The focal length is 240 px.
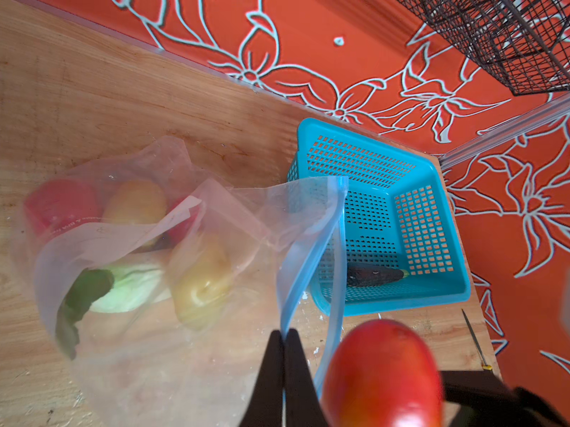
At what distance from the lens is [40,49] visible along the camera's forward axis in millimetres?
301

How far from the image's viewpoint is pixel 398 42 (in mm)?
429

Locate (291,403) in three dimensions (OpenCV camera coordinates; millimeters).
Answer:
(2, 46, 64)

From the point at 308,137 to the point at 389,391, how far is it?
0.333 m

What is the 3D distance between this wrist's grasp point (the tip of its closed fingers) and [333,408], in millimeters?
33

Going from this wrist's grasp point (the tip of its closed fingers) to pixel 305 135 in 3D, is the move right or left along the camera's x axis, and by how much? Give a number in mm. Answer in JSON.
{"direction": "right", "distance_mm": 32}

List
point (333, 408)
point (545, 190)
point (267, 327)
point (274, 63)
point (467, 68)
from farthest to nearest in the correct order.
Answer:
point (545, 190) → point (467, 68) → point (274, 63) → point (267, 327) → point (333, 408)

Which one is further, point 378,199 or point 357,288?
point 378,199

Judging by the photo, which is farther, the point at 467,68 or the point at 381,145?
the point at 467,68

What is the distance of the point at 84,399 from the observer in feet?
0.791

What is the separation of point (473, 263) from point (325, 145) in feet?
2.105

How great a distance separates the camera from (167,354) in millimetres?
284

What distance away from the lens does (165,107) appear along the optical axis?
365mm

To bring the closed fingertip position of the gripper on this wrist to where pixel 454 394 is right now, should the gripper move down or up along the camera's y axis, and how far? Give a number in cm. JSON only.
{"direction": "down", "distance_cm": 3.7}

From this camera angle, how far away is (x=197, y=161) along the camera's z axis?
0.367 meters

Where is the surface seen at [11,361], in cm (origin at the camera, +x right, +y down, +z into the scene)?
(-25.5, 12.9, 22.4)

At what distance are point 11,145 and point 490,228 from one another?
3.313 ft

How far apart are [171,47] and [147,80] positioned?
0.300ft

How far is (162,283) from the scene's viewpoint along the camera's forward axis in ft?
0.764

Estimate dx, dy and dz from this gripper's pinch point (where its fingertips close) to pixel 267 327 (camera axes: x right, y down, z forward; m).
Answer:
(-0.024, 0.105, 0.254)

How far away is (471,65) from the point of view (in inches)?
19.08

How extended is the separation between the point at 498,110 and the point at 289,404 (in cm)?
83.1

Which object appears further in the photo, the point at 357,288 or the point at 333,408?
the point at 357,288

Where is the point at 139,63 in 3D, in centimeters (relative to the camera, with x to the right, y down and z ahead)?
(-22.7, -21.9, 36.3)

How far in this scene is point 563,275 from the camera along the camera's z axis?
574mm

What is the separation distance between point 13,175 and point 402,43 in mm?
599

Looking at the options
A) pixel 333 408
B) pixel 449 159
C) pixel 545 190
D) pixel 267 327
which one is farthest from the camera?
pixel 449 159
